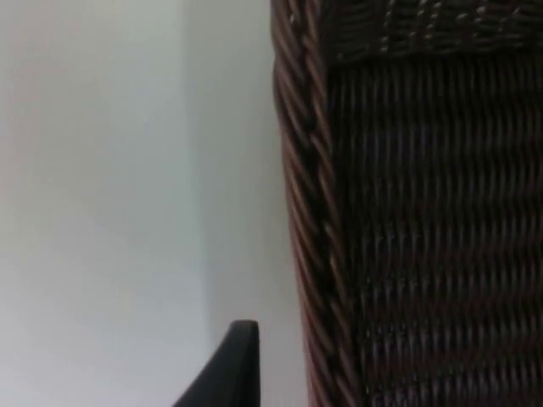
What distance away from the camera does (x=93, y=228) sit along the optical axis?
0.697 ft

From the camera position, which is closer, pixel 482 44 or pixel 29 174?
pixel 29 174

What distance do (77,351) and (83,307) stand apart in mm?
17

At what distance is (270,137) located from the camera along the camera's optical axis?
231mm

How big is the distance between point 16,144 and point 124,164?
41 millimetres

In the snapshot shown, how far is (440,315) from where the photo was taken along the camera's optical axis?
240 mm

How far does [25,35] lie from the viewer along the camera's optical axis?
21.1cm

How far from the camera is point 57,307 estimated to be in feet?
0.682

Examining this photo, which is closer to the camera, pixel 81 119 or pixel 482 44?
pixel 81 119

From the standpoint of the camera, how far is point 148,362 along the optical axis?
0.704ft

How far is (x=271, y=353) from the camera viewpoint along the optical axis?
0.226 m

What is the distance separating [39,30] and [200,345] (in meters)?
0.145

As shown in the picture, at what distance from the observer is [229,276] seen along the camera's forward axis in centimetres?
22.4

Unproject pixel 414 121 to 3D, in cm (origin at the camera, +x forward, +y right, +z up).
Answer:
(24.1, 6.4, 4.2)

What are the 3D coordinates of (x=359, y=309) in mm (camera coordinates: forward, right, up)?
(231, 37, -43)

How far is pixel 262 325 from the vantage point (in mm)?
226

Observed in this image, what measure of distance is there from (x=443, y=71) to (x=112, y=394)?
0.666 feet

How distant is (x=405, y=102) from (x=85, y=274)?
0.159 metres

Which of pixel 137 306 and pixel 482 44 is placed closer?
pixel 137 306

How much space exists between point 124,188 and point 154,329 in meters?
0.060

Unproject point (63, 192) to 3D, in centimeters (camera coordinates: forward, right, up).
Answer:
(21.1, -8.5, 0.8)
